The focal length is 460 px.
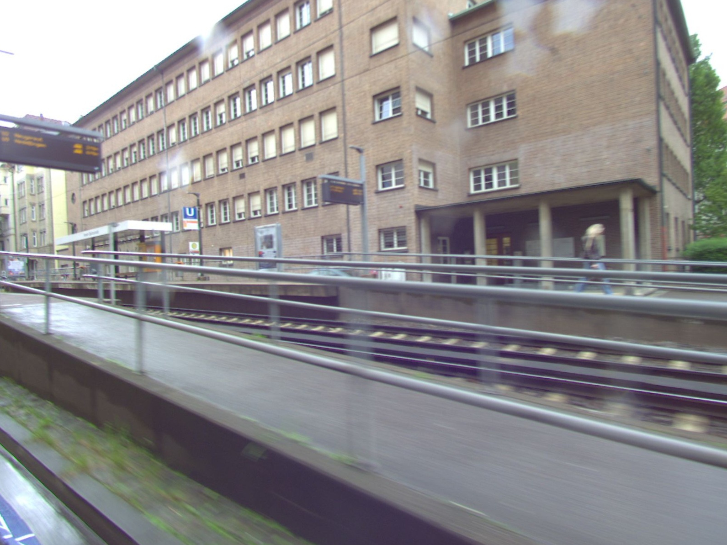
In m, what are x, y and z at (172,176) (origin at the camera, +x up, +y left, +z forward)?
(7.47, 15.29, 36.09)

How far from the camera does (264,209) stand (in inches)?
1120

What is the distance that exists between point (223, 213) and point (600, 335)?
27.6m

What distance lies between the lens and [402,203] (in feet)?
71.6

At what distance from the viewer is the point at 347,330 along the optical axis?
38.1 feet

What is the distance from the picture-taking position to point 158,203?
1465 inches

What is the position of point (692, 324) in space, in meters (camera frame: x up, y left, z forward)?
(-0.88, -5.71, 8.11)

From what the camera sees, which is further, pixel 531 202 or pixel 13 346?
pixel 531 202

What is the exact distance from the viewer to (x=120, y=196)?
139 ft

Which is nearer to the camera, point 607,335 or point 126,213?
point 607,335

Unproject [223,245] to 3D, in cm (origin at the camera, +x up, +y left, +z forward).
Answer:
(183, 975, 3135)

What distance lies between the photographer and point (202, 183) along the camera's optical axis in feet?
108

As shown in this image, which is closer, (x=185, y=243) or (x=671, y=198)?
(x=671, y=198)

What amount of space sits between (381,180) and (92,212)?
3777 cm

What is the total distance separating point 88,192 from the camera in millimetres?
46581

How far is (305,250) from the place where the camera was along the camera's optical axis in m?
26.2

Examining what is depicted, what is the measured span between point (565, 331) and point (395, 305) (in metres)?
4.22

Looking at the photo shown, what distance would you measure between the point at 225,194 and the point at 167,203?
27.0 feet

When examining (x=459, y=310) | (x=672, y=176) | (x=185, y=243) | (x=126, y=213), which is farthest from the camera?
(x=126, y=213)

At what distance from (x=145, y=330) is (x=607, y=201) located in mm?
20263

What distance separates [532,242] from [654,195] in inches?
208

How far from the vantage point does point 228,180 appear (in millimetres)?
30764

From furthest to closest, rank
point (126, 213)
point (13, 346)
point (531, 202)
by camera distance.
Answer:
point (126, 213) → point (531, 202) → point (13, 346)
